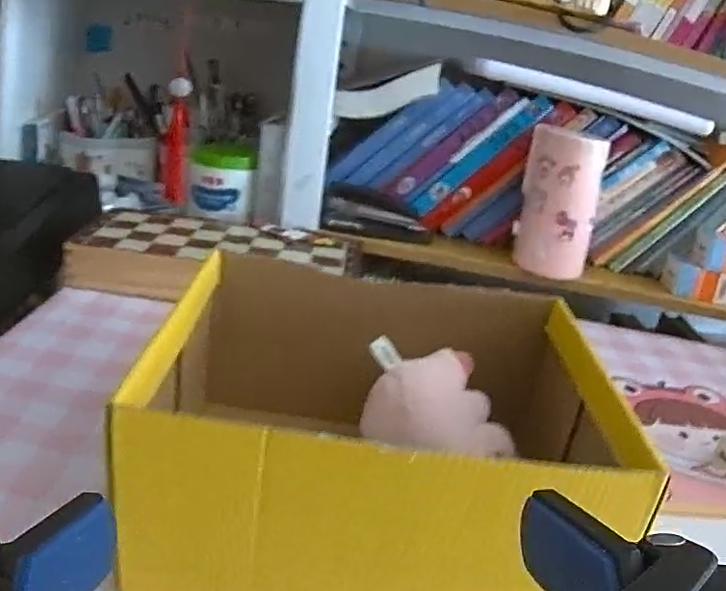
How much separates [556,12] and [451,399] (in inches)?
19.20

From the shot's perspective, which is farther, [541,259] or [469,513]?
[541,259]

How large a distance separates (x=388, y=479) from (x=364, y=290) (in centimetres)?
20.7

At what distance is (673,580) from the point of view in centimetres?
8.4

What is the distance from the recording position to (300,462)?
0.274 m

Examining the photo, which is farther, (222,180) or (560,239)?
(222,180)

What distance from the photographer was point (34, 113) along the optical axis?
2.949 feet

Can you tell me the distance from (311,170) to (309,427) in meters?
0.355

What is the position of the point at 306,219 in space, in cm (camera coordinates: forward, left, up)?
(78.2, 6.1, 8.3)

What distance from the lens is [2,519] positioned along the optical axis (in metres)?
0.346

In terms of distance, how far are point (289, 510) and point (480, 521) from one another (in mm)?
78

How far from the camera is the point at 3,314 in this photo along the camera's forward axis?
0.599m

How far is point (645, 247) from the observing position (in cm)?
84.5

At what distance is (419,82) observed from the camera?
0.772 m

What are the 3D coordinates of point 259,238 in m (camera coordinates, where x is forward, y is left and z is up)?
(0.723, 0.104, 0.058)

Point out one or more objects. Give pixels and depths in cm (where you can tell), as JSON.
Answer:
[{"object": "yellow cardboard box", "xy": [376, 530], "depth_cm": 28.5}, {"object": "pink plush toy", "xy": [429, 410], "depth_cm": 41.3}, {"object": "chessboard box", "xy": [222, 241]}]

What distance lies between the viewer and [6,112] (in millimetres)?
831

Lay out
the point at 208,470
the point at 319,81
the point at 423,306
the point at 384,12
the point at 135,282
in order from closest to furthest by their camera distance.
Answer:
1. the point at 208,470
2. the point at 423,306
3. the point at 135,282
4. the point at 319,81
5. the point at 384,12
